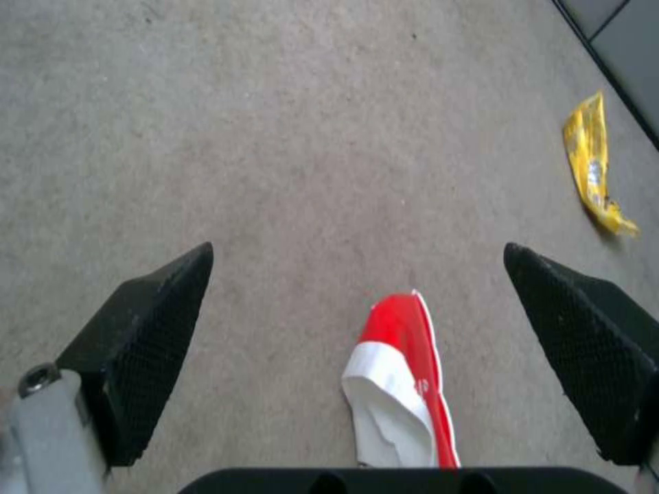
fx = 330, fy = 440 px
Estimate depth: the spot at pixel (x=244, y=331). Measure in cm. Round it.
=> 23 centimetres
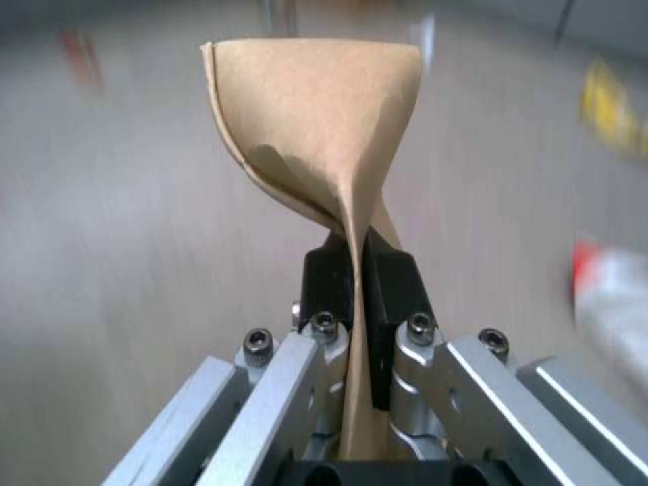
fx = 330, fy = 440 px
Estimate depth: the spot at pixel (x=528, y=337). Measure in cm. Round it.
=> 35 centimetres
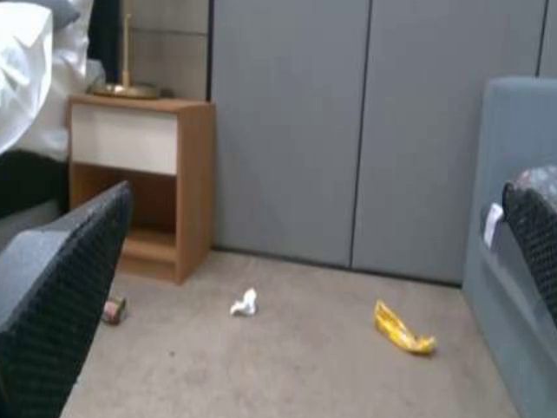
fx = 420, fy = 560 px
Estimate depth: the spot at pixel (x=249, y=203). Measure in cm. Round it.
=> 164 centimetres
